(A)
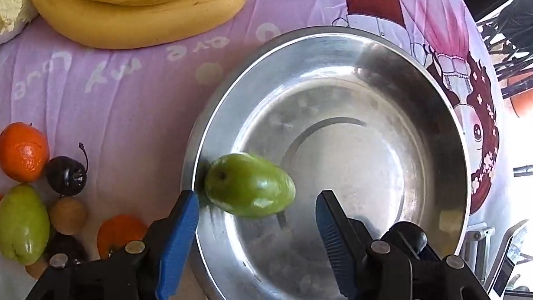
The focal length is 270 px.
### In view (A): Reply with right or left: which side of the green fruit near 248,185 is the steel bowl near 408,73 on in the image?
Right

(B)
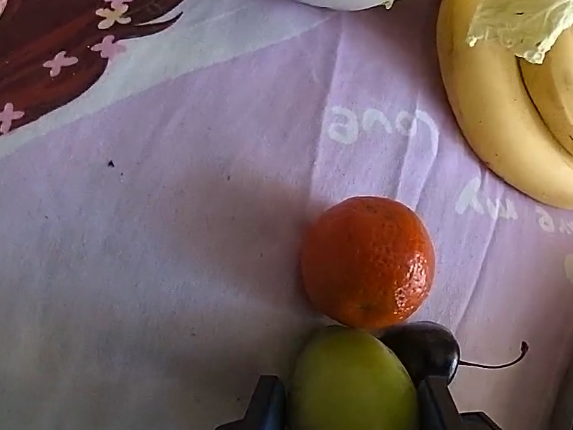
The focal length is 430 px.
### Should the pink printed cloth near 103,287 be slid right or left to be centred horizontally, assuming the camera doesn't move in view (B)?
Right

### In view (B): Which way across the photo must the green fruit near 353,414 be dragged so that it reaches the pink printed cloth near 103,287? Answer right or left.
Left

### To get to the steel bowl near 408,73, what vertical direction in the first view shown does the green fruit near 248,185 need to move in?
Up

